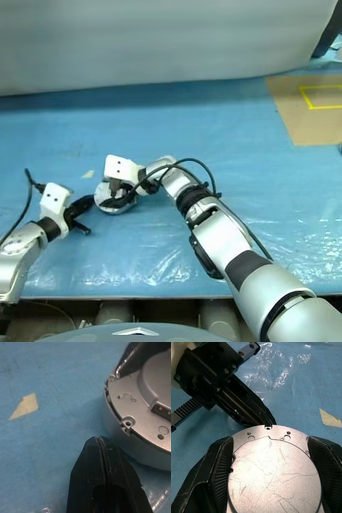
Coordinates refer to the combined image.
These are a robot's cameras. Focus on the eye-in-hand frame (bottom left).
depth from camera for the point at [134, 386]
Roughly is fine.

9 centimetres.

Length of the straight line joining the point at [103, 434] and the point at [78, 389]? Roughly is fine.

6 centimetres.

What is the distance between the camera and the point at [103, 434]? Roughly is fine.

12 centimetres.

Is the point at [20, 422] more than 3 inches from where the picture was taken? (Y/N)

Y.

